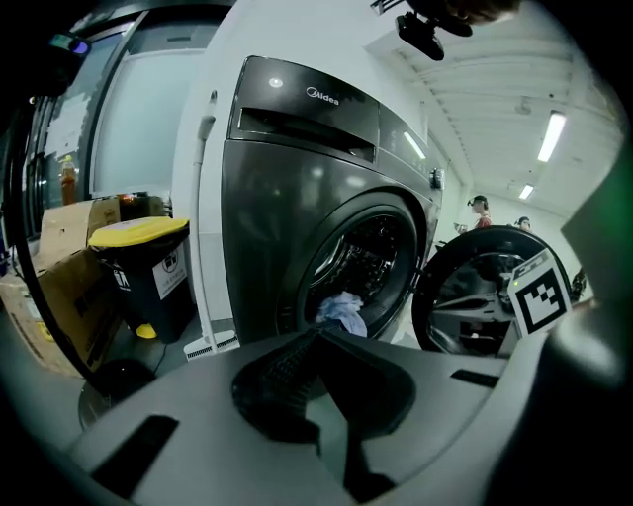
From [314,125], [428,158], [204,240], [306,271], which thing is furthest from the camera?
[204,240]

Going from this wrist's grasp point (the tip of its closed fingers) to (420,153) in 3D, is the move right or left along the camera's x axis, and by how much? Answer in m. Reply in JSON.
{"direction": "right", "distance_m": 0.228}

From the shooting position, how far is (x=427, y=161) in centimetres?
27.4

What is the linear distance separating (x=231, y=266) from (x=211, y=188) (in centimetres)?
71.4

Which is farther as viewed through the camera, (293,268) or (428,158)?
(428,158)

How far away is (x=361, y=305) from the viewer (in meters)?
0.475

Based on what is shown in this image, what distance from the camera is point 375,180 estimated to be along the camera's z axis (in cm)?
20.9

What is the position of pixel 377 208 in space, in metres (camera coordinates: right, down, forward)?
(0.115, -0.088, 0.253)

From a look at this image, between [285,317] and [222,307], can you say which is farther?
[222,307]

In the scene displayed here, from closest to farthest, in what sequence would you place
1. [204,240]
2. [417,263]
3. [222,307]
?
[417,263]
[204,240]
[222,307]

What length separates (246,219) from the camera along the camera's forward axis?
0.156 metres

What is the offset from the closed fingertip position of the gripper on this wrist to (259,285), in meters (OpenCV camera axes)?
(-0.081, -0.014, 0.083)

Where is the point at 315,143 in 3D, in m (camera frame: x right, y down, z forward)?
(0.001, -0.135, 0.155)

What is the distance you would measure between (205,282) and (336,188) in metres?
0.754

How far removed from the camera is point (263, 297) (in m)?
0.203

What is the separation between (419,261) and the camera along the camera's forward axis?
420 millimetres

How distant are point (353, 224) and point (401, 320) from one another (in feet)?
1.721

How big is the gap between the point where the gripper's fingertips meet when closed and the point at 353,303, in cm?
38.0

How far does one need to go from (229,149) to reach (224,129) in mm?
849

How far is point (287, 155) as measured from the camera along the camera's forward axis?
14.8 centimetres

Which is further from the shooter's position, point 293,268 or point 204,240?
point 204,240

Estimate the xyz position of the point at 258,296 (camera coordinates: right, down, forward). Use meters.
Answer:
(-0.078, 0.057, 0.199)

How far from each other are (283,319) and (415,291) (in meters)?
0.433

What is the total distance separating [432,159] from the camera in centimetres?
28.9

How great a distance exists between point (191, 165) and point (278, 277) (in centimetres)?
84.7

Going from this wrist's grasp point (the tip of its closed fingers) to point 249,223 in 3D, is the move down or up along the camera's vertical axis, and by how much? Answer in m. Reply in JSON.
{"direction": "up", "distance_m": 0.090}

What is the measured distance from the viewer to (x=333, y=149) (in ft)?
0.546
